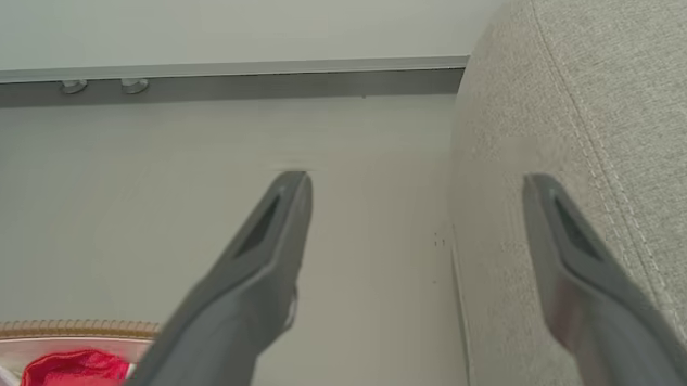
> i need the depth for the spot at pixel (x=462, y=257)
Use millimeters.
~384 millimeters
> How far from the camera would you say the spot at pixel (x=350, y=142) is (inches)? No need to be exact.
~28 inches
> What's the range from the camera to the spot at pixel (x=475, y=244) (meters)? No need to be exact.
~0.34 meters
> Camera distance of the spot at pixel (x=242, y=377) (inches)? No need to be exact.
~3 inches
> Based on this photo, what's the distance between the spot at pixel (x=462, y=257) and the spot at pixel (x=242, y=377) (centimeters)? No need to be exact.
~32 centimeters
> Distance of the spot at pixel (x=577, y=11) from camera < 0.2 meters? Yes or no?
No
